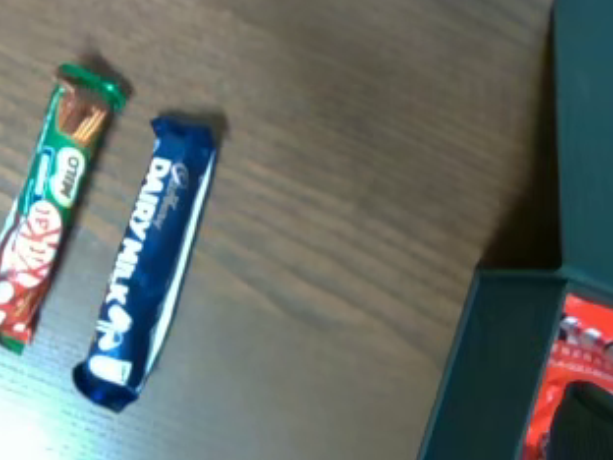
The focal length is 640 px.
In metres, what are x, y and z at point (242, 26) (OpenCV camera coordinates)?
(-0.035, -0.112, 0.343)

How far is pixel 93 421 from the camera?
12.61 inches

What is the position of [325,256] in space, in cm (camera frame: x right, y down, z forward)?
(0.9, 1.4, 34.7)

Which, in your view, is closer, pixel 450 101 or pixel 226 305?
pixel 226 305

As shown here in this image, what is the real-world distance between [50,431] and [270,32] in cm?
23.8

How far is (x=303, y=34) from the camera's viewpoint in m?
0.35

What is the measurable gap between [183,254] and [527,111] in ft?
0.69

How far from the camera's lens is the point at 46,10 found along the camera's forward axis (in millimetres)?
322

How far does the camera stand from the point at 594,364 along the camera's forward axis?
12.63 inches

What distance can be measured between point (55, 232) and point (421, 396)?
8.19 inches

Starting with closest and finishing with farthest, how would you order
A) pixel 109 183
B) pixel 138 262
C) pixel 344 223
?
pixel 138 262
pixel 109 183
pixel 344 223

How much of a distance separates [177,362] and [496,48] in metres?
0.25

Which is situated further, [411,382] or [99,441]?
[411,382]

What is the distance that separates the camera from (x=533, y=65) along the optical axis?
14.75 inches

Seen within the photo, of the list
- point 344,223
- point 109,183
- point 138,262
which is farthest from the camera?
point 344,223

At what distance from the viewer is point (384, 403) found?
35.0 centimetres

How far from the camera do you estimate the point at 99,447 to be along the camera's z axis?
32.1 centimetres

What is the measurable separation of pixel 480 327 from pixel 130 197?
19.3cm

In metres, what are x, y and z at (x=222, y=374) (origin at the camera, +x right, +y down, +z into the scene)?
(-0.044, 0.074, 0.334)

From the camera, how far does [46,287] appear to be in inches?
12.03

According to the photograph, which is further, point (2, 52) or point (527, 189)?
point (527, 189)

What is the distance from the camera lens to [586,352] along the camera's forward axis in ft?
1.05

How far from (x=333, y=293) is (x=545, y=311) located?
10.6 cm
